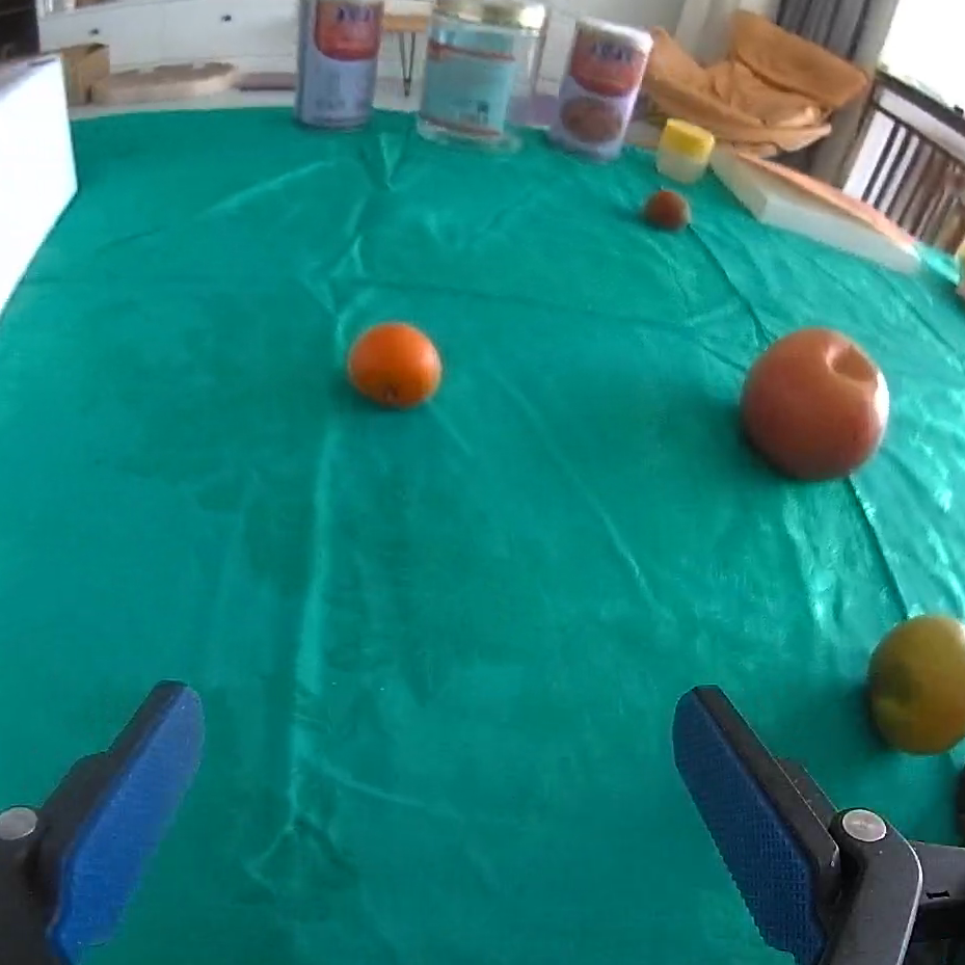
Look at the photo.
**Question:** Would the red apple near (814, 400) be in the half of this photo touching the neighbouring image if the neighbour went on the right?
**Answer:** yes

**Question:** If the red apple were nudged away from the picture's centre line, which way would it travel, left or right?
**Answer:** right

